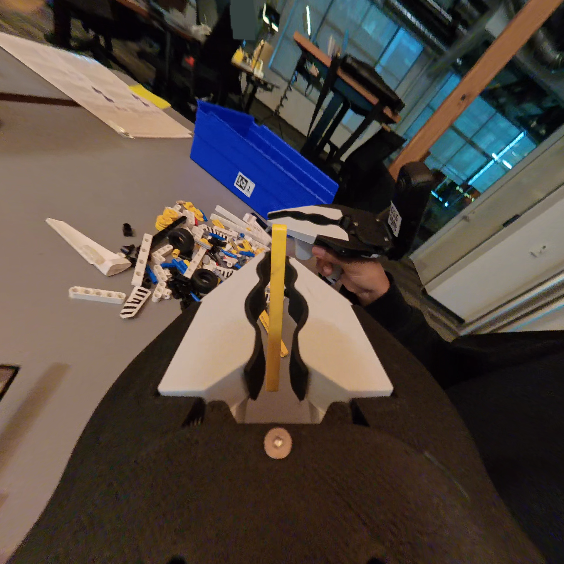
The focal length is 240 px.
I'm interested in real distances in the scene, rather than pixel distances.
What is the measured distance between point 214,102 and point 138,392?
2.914 metres

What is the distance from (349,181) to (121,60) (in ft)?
9.293

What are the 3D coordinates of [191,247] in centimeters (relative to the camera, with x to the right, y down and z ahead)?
(-11.3, -4.3, 29.4)

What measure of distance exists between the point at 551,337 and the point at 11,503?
1.597ft

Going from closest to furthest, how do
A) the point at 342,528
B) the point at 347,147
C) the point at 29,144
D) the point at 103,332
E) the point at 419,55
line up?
the point at 342,528
the point at 103,332
the point at 29,144
the point at 347,147
the point at 419,55

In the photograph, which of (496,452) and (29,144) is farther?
(29,144)

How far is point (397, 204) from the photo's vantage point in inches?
11.05

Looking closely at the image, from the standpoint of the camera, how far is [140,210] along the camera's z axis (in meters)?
0.313

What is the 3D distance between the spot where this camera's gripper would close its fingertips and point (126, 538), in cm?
13.0

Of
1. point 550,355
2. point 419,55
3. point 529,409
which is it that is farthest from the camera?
point 419,55

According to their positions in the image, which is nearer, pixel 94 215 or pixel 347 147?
pixel 94 215

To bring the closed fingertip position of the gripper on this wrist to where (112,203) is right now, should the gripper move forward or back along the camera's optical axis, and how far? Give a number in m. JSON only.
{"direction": "forward", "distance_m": 0.143}

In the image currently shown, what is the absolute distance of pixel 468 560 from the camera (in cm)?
3.7

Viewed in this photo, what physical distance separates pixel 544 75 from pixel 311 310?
15.585ft

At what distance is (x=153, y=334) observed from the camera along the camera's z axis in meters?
0.216

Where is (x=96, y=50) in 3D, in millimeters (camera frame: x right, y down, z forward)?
(-1655, -2067, 2112)

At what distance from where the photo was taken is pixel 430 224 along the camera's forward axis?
4.499 metres

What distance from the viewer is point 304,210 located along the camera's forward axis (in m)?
0.308

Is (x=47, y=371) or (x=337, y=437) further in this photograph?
(x=47, y=371)

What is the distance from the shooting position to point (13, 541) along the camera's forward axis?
0.380ft

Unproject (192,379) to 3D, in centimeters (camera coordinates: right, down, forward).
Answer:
(-2.5, 2.8, 6.7)

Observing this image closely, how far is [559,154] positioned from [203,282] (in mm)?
4106

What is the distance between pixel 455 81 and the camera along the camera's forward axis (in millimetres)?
4458

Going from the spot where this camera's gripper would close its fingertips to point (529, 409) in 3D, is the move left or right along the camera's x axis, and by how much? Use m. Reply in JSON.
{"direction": "right", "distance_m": 0.232}

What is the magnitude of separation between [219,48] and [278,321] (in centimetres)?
254.6

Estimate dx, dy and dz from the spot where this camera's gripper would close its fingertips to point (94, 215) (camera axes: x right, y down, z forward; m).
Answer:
(-0.212, -0.061, 0.115)

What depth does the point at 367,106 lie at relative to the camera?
1.413 meters
